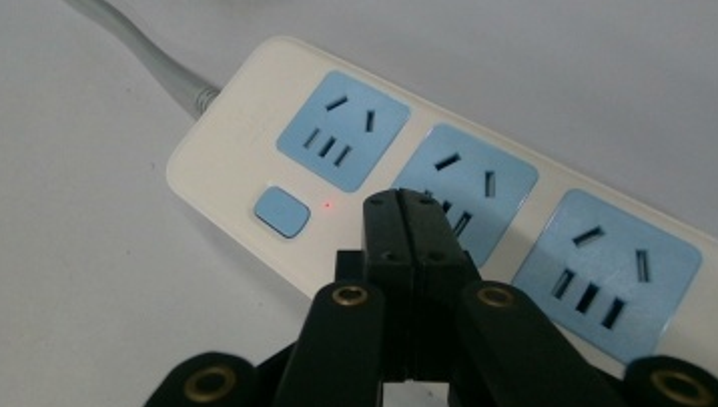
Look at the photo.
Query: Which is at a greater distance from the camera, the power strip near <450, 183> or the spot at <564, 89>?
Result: The spot at <564, 89>.
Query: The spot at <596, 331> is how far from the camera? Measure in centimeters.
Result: 10.6 cm.
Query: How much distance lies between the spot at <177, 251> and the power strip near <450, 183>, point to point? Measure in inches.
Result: 4.3 in.
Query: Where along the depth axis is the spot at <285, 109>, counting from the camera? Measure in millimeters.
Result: 146 mm.
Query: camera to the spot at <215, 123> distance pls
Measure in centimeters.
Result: 15.2 cm.
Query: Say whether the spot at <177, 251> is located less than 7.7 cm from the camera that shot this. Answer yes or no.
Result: No.
